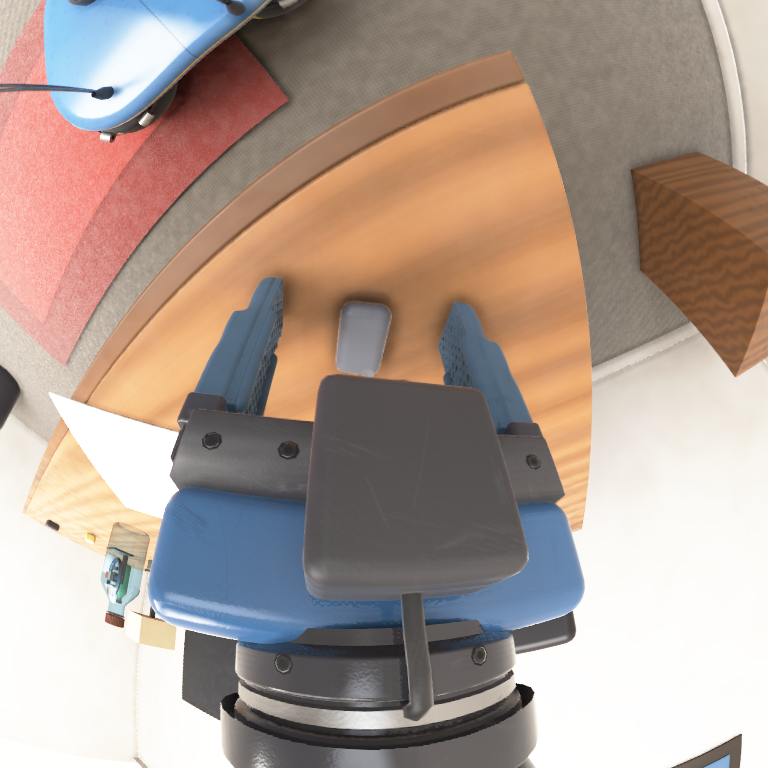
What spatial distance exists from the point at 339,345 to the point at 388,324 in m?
0.03

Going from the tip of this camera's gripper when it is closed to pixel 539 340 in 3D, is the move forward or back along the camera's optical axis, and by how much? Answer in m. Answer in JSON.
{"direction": "forward", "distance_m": 0.025}

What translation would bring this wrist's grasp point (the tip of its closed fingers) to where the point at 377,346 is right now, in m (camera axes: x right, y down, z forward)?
(0.005, 0.015, 0.010)

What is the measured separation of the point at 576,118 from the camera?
0.56 meters

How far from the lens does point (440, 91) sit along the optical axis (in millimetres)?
86

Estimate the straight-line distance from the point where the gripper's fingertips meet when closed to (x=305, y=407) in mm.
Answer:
91

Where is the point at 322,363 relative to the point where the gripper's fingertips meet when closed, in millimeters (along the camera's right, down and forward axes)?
(-27, 22, 33)

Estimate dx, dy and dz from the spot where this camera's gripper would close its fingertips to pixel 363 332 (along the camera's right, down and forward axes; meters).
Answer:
(-0.001, 0.009, 0.003)

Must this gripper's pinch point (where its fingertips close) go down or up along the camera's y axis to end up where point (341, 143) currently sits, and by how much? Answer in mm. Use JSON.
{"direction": "up", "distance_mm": 58}

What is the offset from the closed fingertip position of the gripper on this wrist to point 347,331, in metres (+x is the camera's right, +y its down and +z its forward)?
(-0.009, 0.009, 0.002)

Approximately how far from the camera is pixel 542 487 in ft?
0.24

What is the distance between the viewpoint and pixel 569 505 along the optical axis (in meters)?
0.42

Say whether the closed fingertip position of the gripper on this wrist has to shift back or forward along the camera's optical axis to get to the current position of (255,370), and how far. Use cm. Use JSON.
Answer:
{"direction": "back", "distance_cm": 5.7}

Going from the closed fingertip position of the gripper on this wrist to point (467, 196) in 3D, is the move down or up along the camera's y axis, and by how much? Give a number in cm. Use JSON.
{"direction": "up", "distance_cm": 4.4}

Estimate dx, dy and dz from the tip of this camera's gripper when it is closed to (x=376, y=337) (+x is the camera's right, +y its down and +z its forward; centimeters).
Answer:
(0.5, 1.1, 0.5)

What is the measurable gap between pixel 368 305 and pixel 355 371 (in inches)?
1.58

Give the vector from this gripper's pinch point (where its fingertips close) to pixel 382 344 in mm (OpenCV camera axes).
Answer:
(8, 14, 11)

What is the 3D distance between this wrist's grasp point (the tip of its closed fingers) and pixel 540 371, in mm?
124

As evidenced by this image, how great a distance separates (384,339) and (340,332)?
0.073 ft

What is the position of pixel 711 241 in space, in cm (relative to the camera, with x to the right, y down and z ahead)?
(79.8, -34.7, 45.3)
